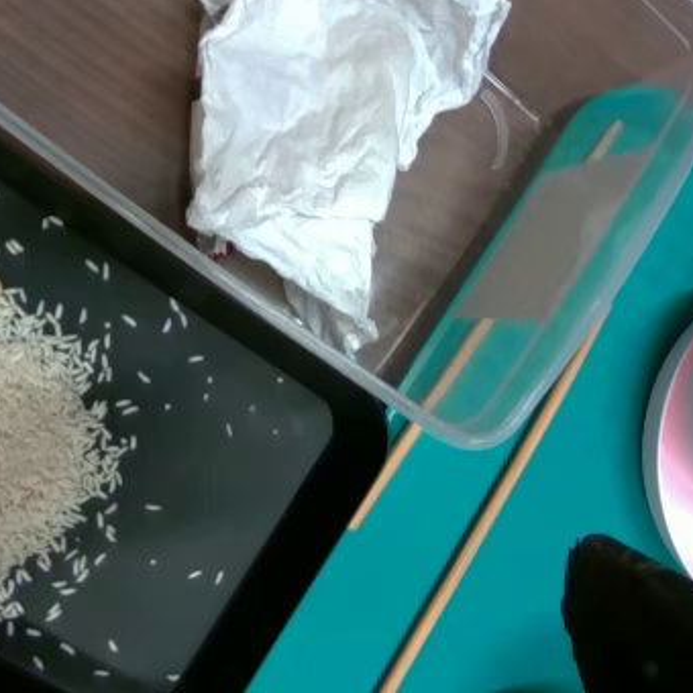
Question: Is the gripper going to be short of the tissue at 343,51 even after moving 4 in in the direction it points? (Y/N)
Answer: Y

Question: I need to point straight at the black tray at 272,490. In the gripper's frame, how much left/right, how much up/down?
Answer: right by 7 mm, down by 122 mm

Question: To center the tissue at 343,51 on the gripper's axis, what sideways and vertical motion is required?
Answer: right by 34 mm, up by 56 mm

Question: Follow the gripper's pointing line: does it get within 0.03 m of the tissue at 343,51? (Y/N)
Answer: N

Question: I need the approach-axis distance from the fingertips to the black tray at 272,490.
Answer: about 162 mm

